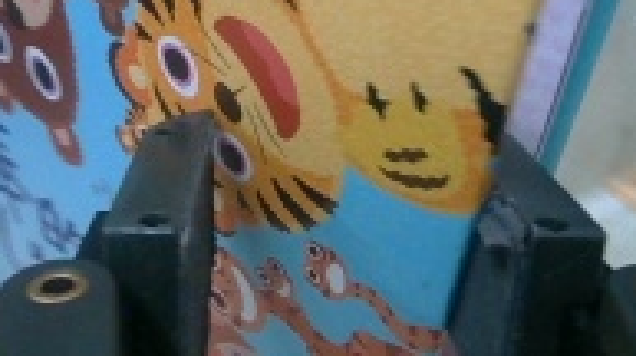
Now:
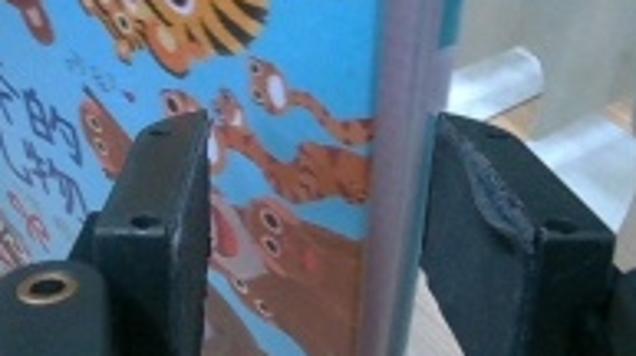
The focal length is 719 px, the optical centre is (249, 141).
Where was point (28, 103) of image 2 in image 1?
[41, 210]
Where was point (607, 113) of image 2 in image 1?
[610, 187]
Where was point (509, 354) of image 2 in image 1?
on the gripper
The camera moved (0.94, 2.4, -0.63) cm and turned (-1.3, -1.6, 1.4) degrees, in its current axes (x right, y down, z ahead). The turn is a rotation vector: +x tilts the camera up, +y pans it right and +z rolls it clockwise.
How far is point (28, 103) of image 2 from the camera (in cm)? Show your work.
In image 1: (41, 210)
Lens distortion: small
With the camera's turn undone = (41, 210) rotated by (1.3, 1.6, -1.4) degrees = (65, 198)
Shift in y = 198 − 103 = 95 px
Pixels from centre = 198 − 141 = 57 px
Depth = (focal length × move down − pixels from centre × move ahead) / shift = (719 × 2.4 − 57 × (-0.63)) / 95 = (1725.6 − (-35.91)) / 95 = 1761.51 / 95 = 18.5 cm
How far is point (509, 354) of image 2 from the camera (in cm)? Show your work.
In image 1: it moves with the camera, so can't triangulate
Depth ≈ 8.1 cm
